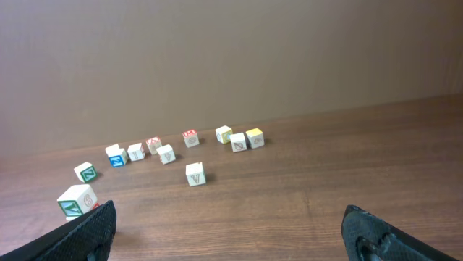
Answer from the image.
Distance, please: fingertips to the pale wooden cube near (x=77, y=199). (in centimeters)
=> roughly 29.3 cm
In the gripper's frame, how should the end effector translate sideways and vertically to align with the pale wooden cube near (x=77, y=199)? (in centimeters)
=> 19.9 cm left / 13.8 cm down
